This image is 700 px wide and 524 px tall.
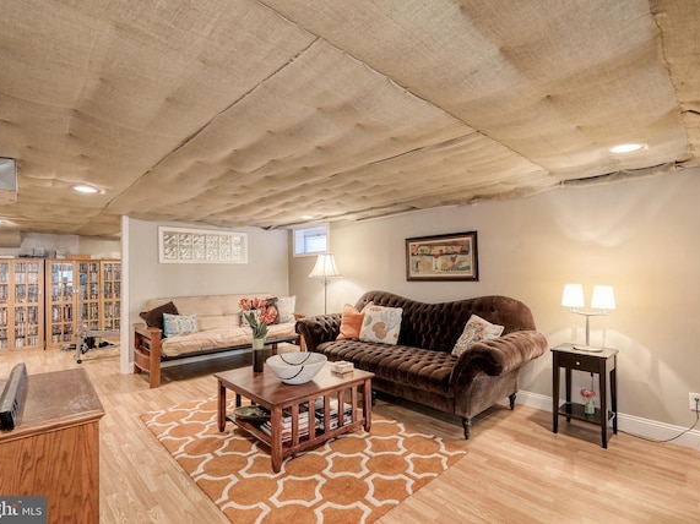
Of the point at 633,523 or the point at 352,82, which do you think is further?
the point at 633,523

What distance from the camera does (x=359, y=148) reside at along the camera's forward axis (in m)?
2.21

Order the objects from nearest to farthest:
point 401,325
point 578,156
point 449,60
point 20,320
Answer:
1. point 449,60
2. point 578,156
3. point 401,325
4. point 20,320

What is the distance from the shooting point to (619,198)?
289cm

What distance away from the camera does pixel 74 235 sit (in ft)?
23.0

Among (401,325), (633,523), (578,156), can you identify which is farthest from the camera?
(401,325)

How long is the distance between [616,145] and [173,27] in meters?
2.39

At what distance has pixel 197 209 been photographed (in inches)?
169

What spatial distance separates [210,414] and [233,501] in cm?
138

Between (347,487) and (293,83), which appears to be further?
(347,487)

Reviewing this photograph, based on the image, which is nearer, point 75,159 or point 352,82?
point 352,82

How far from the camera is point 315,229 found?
5.97 m

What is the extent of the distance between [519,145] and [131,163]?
98.5 inches

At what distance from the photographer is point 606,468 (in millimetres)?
2312

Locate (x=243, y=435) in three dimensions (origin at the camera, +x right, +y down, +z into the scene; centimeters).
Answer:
(-83, 135, 285)

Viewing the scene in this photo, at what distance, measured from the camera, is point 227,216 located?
4829 millimetres

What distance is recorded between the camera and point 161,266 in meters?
5.04

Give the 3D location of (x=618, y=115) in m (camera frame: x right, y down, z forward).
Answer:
(1.31, -0.72, 1.76)

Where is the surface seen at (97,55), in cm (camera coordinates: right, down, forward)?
(-87, -71, 126)

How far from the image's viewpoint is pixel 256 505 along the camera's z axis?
1.99 meters

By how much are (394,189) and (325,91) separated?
1867 millimetres

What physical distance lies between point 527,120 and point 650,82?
484 millimetres

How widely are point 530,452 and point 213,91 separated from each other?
115 inches
